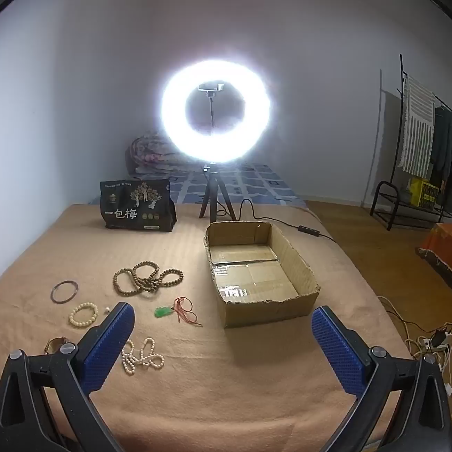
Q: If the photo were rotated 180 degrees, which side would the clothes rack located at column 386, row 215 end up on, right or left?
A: Left.
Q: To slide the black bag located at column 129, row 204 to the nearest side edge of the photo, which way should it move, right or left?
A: Left.
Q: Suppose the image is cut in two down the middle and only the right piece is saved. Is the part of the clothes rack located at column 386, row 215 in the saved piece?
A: Yes.
